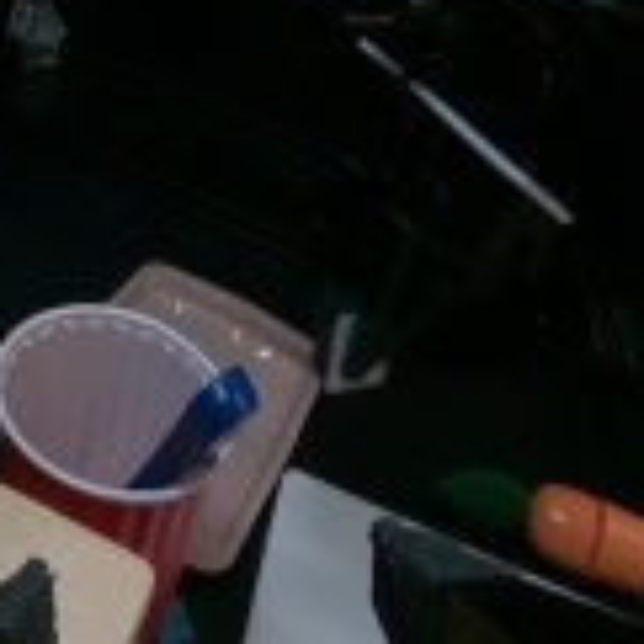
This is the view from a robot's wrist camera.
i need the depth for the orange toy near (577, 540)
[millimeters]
504 millimeters.

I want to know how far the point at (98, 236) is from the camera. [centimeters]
62.8 centimeters.

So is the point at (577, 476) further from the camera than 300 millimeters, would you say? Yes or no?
Yes.

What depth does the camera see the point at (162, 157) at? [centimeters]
76.5 centimeters.

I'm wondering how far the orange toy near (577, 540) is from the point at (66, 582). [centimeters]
35.1 centimeters.

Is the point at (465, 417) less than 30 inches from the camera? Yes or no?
Yes.

